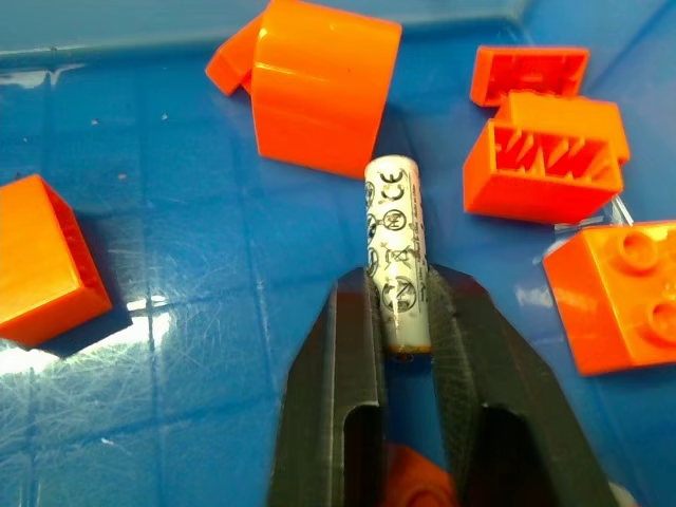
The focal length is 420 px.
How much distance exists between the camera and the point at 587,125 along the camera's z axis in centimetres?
11.2

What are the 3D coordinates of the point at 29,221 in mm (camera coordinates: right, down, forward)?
(-70, -7, 95)

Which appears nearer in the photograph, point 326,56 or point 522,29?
point 326,56

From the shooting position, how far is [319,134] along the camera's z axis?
11.1 cm

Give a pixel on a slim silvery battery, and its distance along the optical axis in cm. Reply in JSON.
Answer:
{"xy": [396, 237], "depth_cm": 10.3}

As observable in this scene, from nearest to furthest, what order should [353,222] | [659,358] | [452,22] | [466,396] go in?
[466,396] < [659,358] < [353,222] < [452,22]

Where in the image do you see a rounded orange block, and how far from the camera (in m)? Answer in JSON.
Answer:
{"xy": [323, 91], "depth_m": 0.100}

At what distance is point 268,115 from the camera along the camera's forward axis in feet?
0.356

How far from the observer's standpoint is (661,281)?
9.5cm

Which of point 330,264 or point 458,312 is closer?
point 458,312

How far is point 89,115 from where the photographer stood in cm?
12.7

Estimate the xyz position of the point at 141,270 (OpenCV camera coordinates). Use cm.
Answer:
(-5.1, 0.5, 10.9)

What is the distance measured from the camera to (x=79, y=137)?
4.89 inches

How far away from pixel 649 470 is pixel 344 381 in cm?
8.7

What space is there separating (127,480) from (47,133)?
0.330 feet

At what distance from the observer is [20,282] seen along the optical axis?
0.090 meters

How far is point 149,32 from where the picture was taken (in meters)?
0.133

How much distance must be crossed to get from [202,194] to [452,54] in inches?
4.03

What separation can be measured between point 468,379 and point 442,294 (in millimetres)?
23
